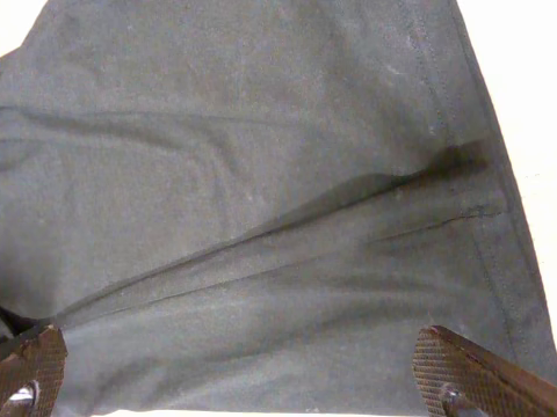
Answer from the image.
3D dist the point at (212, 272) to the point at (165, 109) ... 12 cm
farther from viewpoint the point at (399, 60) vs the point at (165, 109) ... the point at (165, 109)
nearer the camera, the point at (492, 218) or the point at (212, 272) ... the point at (492, 218)
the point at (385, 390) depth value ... 25 cm
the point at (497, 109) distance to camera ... 19 cm
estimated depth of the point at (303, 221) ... 23 cm
